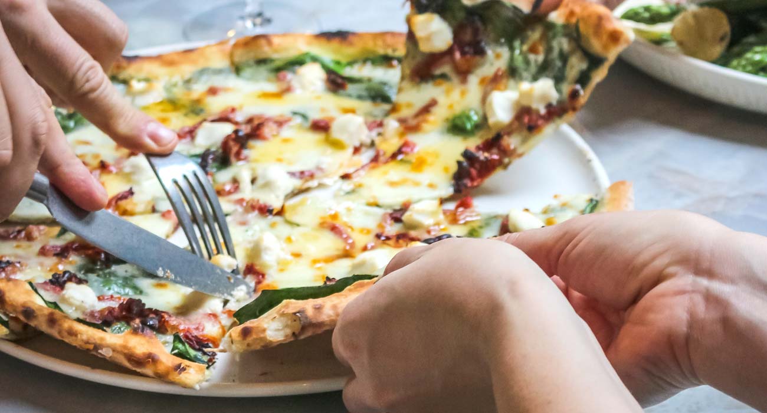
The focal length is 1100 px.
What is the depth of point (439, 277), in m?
0.35
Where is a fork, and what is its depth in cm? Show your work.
Pixel: (194, 201)
Edges: (166, 155), (234, 272)
Size in pixels = √((234 - 166)² + (272 - 155)²) = 135 px
Physical size ≈ 6.4 cm
Depth = focal length · physical size / size in pixels = 1100 · 6.4 / 135 = 52.1 cm
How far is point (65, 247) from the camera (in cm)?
51.6
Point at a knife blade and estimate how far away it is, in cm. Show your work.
Pixel: (137, 244)
Edges: (28, 192), (249, 293)
Size in pixels = √((249 - 28)² + (293 - 192)²) = 243 px
Physical size ≈ 10.5 cm
Depth = focal length · physical size / size in pixels = 1100 · 10.5 / 243 = 47.5 cm
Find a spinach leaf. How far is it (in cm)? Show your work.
Pixel: (292, 293)
Edges: (234, 315), (375, 277)
Size in pixels = √((375 - 234)² + (315 - 277)²) = 146 px
Physical size ≈ 6.1 cm
Depth = focal length · physical size / size in pixels = 1100 · 6.1 / 146 = 46.0 cm
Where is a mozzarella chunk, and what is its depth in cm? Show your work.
Pixel: (273, 185)
Edges: (241, 186), (298, 180)
Size in pixels = √((298 - 241)² + (186 - 180)²) = 57 px
Physical size ≈ 2.9 cm
Depth = focal length · physical size / size in pixels = 1100 · 2.9 / 57 = 56.0 cm
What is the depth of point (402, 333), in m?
0.37
